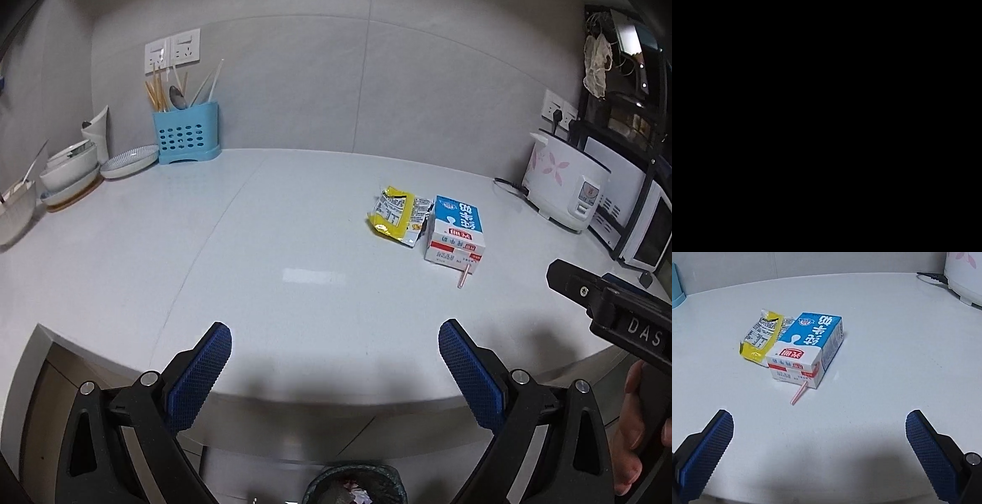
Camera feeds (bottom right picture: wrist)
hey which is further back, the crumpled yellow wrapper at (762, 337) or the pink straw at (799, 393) crumpled yellow wrapper
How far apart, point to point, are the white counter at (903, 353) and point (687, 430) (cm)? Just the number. 31.4
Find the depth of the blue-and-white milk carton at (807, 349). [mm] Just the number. 254
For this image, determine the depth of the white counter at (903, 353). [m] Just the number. 0.298
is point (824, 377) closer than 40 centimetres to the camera yep
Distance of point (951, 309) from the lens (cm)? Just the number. 38.2
